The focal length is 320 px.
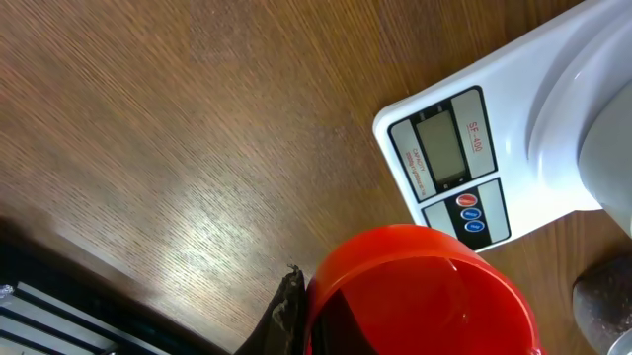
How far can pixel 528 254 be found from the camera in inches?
12.15

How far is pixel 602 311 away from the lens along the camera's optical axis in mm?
317

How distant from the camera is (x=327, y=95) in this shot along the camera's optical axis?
0.188 metres

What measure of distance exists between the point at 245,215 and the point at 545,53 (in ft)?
0.671

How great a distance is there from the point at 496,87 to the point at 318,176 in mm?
118

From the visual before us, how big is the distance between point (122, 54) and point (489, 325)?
19.2cm

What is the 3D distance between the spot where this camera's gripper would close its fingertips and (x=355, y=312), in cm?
2.1

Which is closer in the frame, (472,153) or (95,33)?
(95,33)

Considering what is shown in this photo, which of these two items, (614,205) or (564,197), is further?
(564,197)

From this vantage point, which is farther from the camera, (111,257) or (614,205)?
(111,257)

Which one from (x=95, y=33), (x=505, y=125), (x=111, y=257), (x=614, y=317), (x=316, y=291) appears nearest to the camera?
(x=316, y=291)

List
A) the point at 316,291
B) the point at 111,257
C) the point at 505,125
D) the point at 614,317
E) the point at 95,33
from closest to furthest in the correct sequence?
the point at 316,291
the point at 95,33
the point at 505,125
the point at 111,257
the point at 614,317

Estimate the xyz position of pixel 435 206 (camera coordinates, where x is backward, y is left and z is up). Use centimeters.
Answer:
(-22.9, -8.5, -2.0)

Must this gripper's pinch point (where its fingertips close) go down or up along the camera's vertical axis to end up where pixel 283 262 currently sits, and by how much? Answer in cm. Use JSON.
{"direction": "down", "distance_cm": 3.3}

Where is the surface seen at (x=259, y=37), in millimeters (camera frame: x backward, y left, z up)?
(-165, 30, 72)

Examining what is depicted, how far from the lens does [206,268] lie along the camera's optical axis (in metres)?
0.242

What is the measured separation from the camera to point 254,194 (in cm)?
21.5

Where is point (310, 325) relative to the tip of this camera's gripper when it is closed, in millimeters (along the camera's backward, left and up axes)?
(26, 0, 2)

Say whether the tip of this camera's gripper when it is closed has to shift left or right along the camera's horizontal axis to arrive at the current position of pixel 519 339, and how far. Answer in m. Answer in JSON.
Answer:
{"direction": "right", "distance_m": 0.059}

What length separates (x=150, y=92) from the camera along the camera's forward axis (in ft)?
0.554

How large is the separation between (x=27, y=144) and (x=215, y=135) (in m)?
0.099

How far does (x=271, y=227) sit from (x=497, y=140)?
161mm

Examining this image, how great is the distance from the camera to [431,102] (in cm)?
18.1

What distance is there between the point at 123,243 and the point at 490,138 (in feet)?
0.819

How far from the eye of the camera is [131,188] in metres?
0.196

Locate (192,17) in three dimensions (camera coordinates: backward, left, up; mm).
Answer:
(-154, 61, 78)

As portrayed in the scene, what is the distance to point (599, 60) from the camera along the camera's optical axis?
0.166 meters
